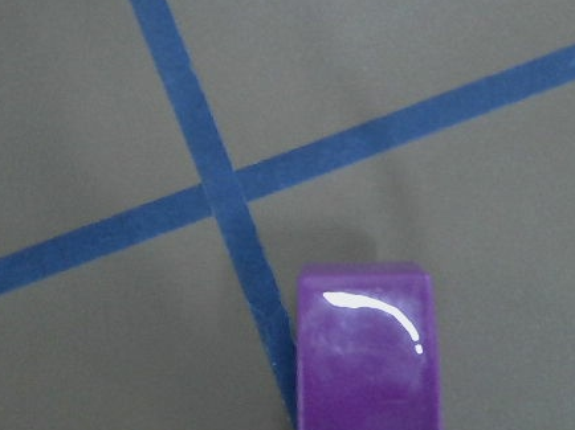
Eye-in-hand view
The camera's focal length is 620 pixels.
What's the distance to the surface at <23, 207> from the camera position? In mm, please. Number only.
Answer: 182
What depth does the camera see the surface at <259, 371> at? In mm, please. Number only.
Answer: 179
Say the depth of the surface at <362, 211>. In mm, please. Number only.
Answer: 178
